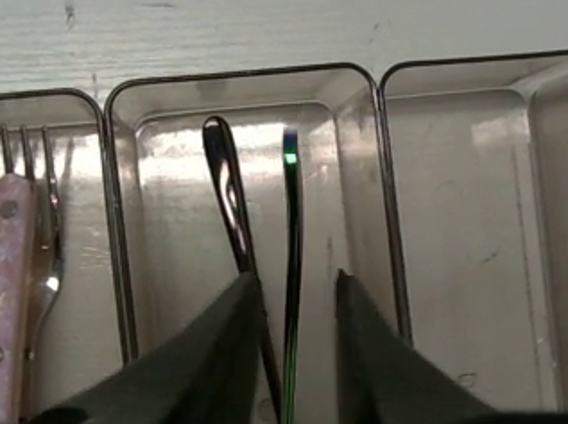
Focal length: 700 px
- At what distance from the camera does the spot at (253, 0) appear? No need to be exact.
- 262 millimetres
- depth from camera for the spot at (167, 152)
No need to be exact.
- 257 millimetres
- The spot at (176, 110) is how far from the camera? No need to be exact.
- 256 millimetres
- What depth would a depth sensor at the camera report for the spot at (310, 158)? No need to be exact.
- 263 millimetres
- What distance is the spot at (479, 194) from the camera at? No need to be exact.
- 271 millimetres
- Could you estimate how far the spot at (567, 247) is from the camera? No need to be exact.
- 267 millimetres
- For this image, determine the depth of the spot at (248, 260). No need to be exact.
- 258 millimetres
